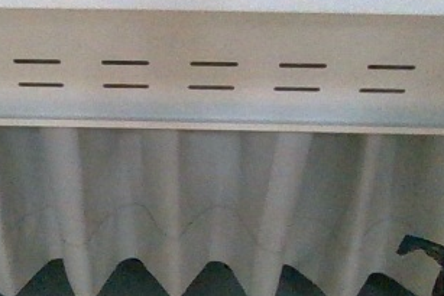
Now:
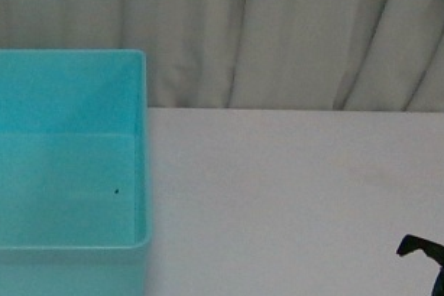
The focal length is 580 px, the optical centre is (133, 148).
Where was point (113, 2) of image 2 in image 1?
hidden
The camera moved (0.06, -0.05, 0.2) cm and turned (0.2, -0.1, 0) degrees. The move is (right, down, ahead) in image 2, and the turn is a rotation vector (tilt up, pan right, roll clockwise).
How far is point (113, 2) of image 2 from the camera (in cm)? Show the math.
Match in image 1: hidden, so can't triangulate
Depth ≈ 62.8 cm
